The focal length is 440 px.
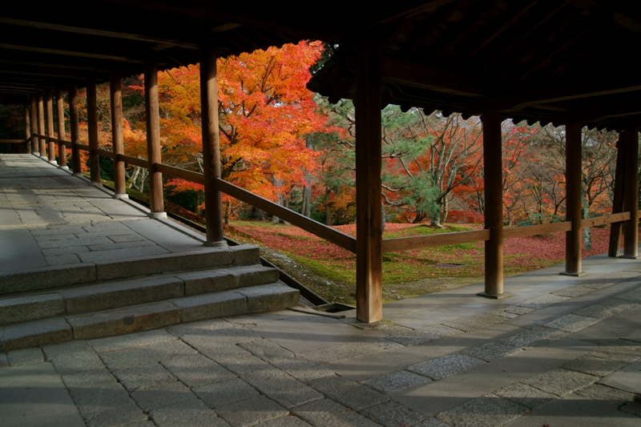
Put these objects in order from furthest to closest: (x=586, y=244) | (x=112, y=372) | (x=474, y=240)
(x=586, y=244) > (x=474, y=240) > (x=112, y=372)

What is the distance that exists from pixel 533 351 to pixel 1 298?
4.90 metres

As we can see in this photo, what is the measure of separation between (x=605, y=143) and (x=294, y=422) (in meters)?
15.6

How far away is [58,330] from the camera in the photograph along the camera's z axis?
12.6 ft

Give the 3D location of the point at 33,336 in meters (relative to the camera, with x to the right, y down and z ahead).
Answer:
(-2.41, 1.03, 3.73)

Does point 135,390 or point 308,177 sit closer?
point 135,390

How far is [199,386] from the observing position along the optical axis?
3.12 meters

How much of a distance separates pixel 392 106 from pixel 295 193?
9339 millimetres

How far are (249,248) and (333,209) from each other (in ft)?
58.5

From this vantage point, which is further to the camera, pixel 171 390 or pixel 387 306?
pixel 387 306

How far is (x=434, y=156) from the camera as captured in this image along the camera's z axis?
18500 millimetres

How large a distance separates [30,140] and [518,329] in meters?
19.8

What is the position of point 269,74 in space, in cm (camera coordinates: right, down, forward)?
(-122, -334, 1066)

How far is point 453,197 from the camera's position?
19484 millimetres

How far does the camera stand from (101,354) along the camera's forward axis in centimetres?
365

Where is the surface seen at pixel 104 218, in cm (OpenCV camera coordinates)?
(-360, 8, 741)

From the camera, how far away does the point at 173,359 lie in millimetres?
3578

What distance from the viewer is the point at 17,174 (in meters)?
12.2

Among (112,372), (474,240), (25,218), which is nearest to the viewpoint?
(112,372)

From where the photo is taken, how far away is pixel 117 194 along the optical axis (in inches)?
368

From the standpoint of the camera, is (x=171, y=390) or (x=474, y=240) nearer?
(x=171, y=390)

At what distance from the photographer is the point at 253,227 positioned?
18.2 metres

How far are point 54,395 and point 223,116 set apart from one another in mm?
10031
